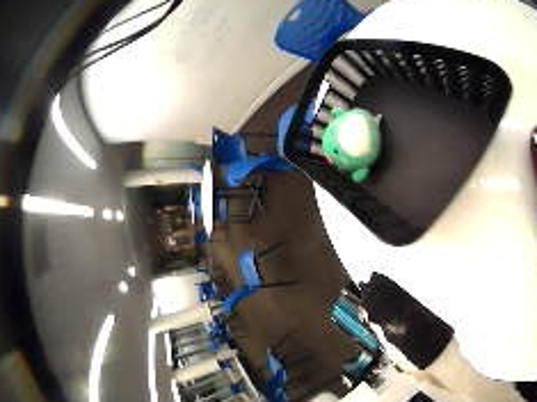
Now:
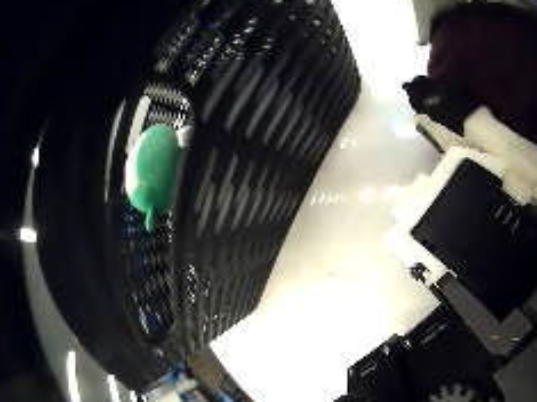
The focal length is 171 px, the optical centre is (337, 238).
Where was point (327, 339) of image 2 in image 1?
[467, 229]
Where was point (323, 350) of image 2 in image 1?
[463, 236]
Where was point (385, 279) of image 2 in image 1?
[492, 198]
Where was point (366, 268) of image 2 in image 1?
[486, 194]
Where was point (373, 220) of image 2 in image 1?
[488, 177]
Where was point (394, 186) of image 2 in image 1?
[494, 166]
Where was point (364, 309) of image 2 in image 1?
[484, 211]
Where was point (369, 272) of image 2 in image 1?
[486, 195]
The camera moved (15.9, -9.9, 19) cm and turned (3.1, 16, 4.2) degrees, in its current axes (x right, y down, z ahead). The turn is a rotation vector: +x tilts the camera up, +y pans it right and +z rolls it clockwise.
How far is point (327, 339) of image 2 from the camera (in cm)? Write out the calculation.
Match in image 1: (467, 229)
Lens distortion: too large to triangulate
Depth ≈ 12.9 cm
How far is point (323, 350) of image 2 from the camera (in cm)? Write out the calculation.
Match in image 1: (463, 236)
Lens distortion: too large to triangulate
Depth ≈ 13.2 cm
